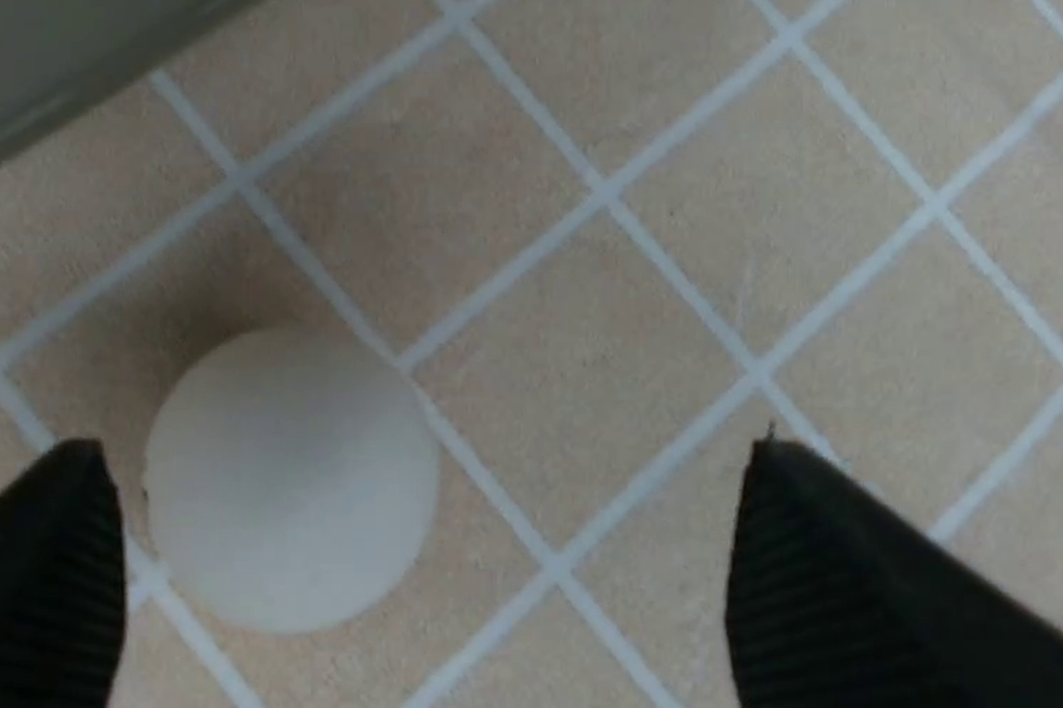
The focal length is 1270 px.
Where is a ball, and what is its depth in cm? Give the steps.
Location: (294, 451)
Opposite edges: (291, 329), (291, 633)
Size in pixels = 633 - 329 = 304 px
Actual size ≈ 3.9 cm
Depth = focal length * actual size / size in pixels = 1270 * 3.9 / 304 = 16.3 cm
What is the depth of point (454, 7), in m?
0.222
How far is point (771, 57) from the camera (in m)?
0.233
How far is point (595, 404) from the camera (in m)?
0.209
